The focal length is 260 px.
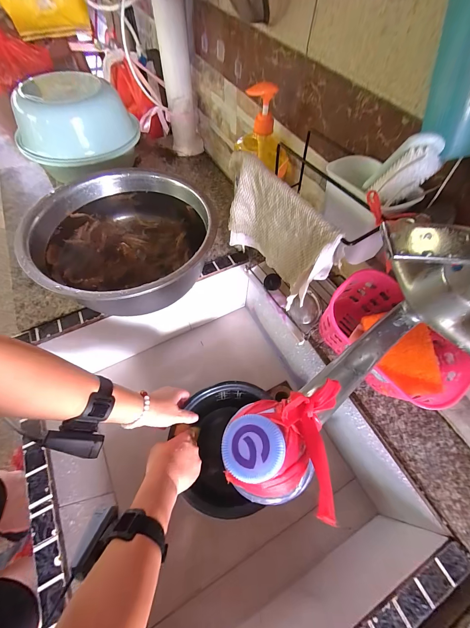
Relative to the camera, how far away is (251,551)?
1.594ft

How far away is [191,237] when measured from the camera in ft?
1.82

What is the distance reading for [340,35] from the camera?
1.149 feet

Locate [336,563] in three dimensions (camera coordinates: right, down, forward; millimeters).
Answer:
(183, 448, 455)

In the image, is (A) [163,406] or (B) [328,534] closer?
(A) [163,406]

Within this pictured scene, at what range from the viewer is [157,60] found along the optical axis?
81.6 cm

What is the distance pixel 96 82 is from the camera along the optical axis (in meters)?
0.65

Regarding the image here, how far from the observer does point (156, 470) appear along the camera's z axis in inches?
15.43

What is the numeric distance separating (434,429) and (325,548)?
315mm

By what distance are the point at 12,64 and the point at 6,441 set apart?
4.271 ft

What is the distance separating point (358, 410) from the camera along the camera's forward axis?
1.447 ft

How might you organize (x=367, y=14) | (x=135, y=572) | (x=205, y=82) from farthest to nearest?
(x=205, y=82)
(x=367, y=14)
(x=135, y=572)

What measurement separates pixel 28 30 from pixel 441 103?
1.09 metres

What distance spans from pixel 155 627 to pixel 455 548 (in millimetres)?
498

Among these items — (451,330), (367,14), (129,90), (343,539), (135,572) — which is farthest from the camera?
(129,90)

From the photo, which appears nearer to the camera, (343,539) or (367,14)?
(367,14)

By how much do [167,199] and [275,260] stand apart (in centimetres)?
34.6

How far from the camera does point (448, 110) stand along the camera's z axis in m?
0.23

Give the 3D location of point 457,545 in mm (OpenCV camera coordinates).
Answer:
(309, 321, 351)

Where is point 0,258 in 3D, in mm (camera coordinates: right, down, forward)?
(-1429, -337, 1584)

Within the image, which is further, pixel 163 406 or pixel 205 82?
pixel 205 82

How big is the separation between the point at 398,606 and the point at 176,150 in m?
1.09

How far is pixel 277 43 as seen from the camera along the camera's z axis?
0.43m
